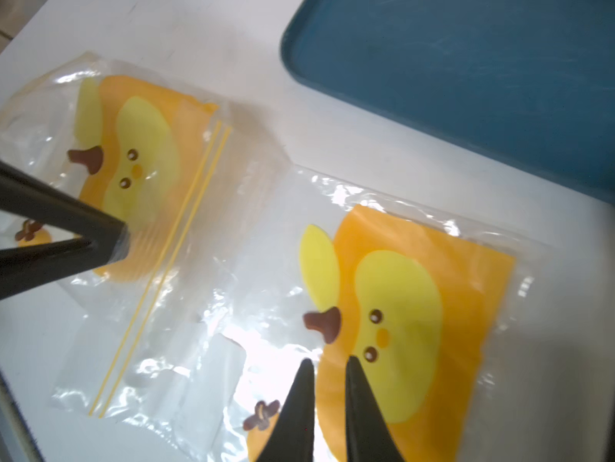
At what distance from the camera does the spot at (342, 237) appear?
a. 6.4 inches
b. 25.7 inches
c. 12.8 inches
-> a.
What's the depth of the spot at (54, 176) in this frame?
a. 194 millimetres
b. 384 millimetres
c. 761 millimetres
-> a.
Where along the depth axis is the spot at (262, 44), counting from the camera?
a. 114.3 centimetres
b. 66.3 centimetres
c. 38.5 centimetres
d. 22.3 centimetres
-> d.
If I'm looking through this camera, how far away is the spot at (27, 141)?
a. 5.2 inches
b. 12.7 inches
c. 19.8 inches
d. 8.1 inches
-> d.
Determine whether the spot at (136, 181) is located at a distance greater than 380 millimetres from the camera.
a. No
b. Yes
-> a.
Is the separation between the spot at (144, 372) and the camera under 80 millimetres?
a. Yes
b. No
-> b.
